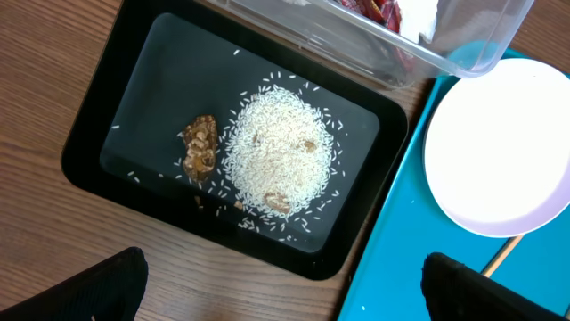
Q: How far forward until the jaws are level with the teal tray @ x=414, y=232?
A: 184 mm forward.
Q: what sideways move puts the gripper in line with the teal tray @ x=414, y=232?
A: Something like 144 mm right.
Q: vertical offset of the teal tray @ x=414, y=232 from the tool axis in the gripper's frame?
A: Move the gripper 141 mm down.
